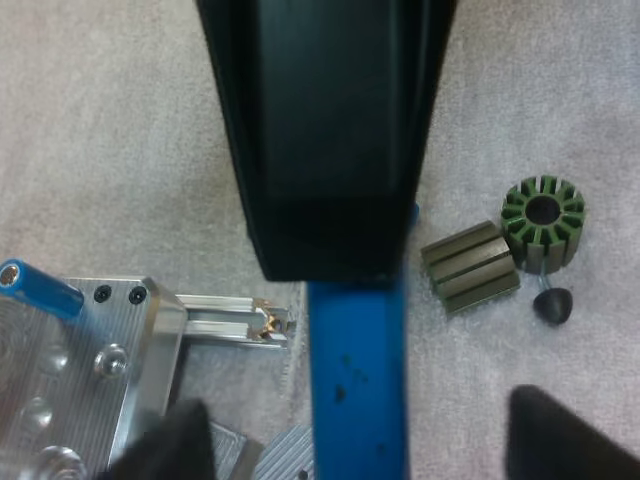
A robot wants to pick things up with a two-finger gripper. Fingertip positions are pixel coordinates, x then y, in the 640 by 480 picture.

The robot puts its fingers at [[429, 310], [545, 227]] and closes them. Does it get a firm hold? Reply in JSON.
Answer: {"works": false, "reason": "finger_hits_object"}

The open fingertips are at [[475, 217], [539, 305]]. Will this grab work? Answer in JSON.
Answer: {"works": true}

